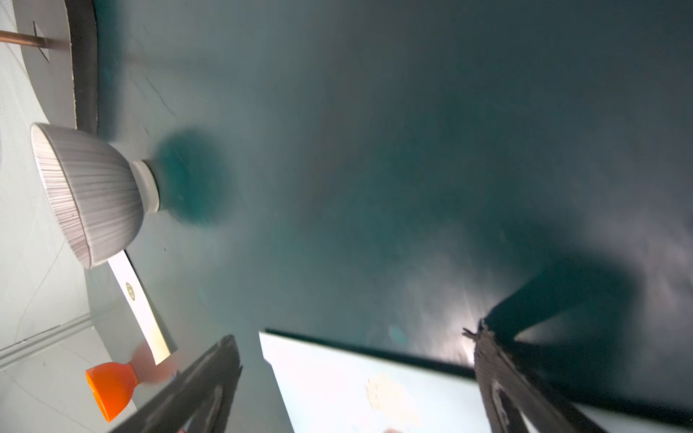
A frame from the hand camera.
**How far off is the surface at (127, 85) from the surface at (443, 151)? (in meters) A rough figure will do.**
0.28 m

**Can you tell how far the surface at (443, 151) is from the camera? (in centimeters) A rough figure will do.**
9 cm

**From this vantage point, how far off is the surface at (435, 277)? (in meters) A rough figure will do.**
0.10 m

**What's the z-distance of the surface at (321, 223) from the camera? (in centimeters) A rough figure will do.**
13 cm

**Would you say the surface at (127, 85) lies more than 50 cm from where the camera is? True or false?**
False

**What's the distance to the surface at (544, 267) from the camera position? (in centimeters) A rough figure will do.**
8 cm

